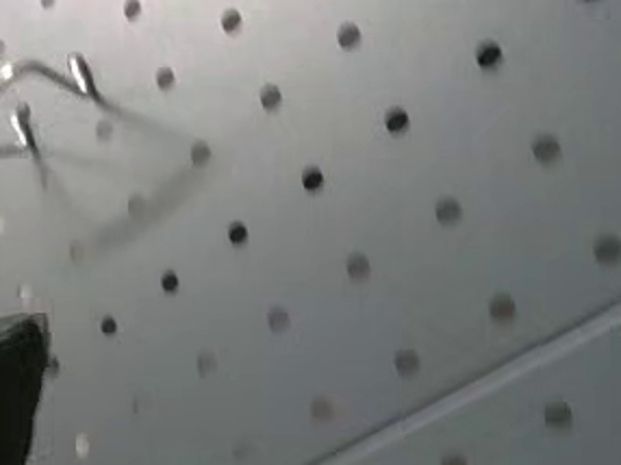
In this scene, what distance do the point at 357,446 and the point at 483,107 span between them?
3.56 inches

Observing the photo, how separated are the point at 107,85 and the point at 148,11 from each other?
0.03 metres

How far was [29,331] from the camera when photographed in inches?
3.68

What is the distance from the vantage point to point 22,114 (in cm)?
28.3

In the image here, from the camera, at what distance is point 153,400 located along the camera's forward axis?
252mm

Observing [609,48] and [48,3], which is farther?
[48,3]

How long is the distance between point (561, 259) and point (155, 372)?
12.1 centimetres

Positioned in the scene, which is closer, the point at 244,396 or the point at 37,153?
the point at 244,396

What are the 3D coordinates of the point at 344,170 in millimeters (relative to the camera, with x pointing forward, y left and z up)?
(226, -8, 16)

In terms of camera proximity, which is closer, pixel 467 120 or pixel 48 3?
pixel 467 120

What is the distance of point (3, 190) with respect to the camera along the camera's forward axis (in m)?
0.28

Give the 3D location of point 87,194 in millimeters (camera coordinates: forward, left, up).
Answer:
(267, 70, 12)

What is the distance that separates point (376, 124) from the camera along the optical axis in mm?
222

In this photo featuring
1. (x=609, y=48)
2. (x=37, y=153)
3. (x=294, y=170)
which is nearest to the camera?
(x=609, y=48)

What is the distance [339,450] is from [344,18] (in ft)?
0.37

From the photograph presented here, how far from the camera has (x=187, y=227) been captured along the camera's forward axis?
248mm

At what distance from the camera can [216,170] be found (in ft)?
0.80

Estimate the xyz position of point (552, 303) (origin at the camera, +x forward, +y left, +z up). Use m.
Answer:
(0.199, -0.055, -0.016)

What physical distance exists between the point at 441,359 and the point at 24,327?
0.445 ft

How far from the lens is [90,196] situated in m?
0.27

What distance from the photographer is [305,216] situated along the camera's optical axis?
0.23 meters

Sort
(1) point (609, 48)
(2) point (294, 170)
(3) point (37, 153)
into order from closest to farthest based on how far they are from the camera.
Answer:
(1) point (609, 48) < (2) point (294, 170) < (3) point (37, 153)
